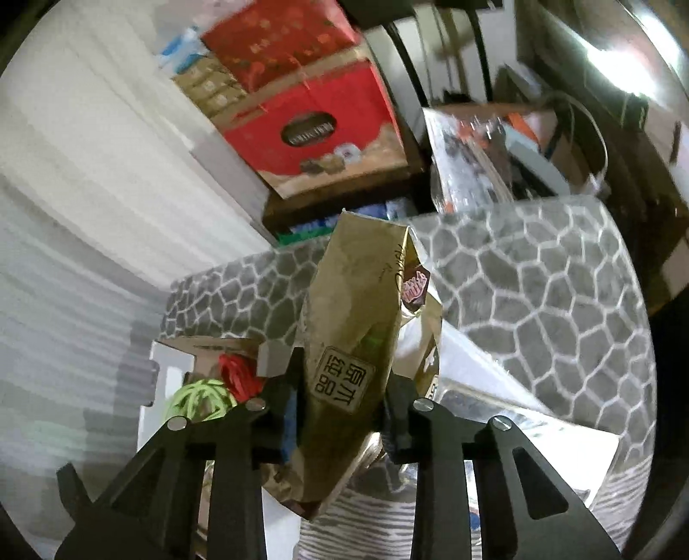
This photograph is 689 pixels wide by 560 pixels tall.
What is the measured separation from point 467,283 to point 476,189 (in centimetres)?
31.2

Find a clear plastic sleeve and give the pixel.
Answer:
(516, 422)

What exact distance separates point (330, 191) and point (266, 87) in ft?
0.927

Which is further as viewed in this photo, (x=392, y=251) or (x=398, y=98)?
(x=398, y=98)

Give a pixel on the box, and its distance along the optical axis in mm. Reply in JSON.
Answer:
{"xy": [172, 370], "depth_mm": 245}

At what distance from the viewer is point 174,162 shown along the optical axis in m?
0.387

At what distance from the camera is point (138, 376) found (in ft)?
1.449

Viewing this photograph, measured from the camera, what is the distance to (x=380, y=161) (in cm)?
51.8

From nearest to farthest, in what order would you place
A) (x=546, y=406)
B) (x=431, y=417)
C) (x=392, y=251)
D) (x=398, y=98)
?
(x=431, y=417)
(x=392, y=251)
(x=546, y=406)
(x=398, y=98)

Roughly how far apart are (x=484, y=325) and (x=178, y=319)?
1.213 ft

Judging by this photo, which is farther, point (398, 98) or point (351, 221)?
point (398, 98)

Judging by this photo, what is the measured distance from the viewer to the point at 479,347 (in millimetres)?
165

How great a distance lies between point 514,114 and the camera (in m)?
0.404

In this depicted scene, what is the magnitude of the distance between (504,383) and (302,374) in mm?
140

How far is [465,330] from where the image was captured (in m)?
0.175

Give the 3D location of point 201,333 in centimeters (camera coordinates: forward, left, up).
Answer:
(29.4, 16.9, -5.8)

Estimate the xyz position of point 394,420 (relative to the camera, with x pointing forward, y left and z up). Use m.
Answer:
(0.075, -0.018, -0.042)

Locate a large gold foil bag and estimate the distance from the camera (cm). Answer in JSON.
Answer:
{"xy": [357, 344], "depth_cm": 9.1}

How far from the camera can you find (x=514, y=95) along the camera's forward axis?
52.0 cm

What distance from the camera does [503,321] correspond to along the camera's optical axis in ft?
0.540
